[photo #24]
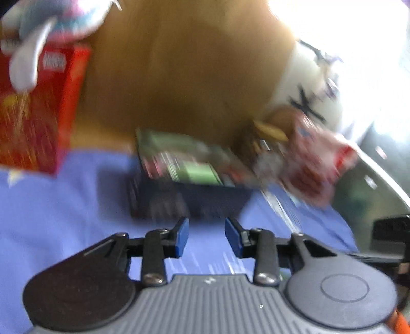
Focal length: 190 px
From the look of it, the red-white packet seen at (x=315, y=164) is 47.4cm from the camera.
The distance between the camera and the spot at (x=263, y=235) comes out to 9.2cm.
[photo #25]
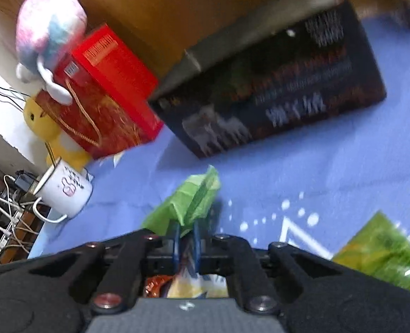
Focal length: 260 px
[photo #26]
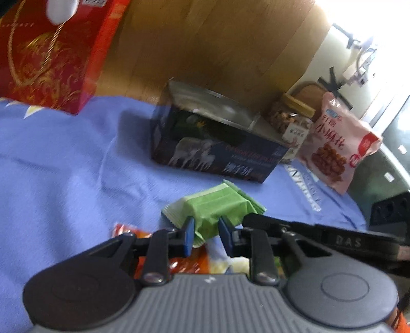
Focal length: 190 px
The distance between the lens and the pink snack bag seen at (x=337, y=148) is 43.2cm.
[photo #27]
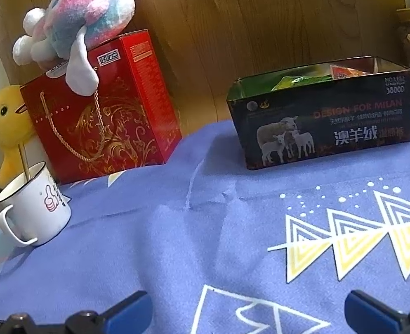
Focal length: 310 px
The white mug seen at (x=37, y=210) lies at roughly 34.9cm from the camera.
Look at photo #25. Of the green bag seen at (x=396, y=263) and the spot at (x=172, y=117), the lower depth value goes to the green bag seen at (x=396, y=263).
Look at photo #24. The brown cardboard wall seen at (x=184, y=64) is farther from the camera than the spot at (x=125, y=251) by 23.3cm.
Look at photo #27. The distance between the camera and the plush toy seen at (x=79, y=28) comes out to 34.8cm.
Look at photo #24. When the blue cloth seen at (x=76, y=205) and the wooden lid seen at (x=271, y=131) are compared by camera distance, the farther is the wooden lid.
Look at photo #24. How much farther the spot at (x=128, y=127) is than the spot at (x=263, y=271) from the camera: 29.0cm.
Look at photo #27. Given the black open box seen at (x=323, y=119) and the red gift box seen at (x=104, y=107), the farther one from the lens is the red gift box.
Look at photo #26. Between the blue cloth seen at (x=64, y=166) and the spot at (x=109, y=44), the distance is 22.7cm.
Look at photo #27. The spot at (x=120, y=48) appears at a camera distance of 37.4cm.
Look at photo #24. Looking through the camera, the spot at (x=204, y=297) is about 4.9cm away.
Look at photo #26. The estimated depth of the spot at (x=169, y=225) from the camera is 17.9cm.
